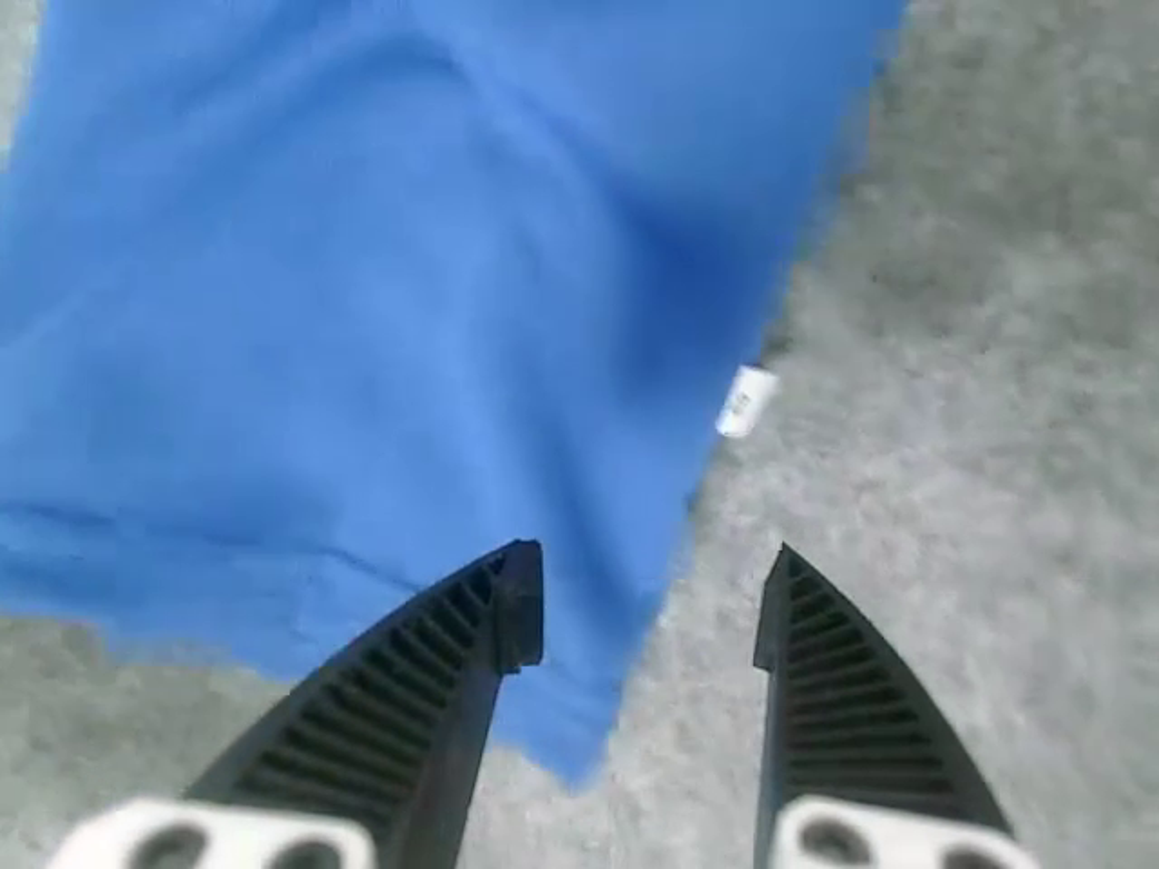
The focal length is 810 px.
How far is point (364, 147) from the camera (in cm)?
17.2
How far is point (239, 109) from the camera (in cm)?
17.3
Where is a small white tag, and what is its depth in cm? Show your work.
Position in the image: (741, 399)
Edge pixels: (734, 436), (761, 367)
Apparent size = √((761 − 734)² + (436 − 367)²) = 74 px
True size ≈ 1.6 cm
Distance from the camera = focal length × true size / apparent size = 810 × 1.6 / 74 = 17.5 cm
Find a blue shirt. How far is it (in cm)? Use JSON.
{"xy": [401, 272], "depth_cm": 17.7}
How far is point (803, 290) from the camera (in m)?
0.169
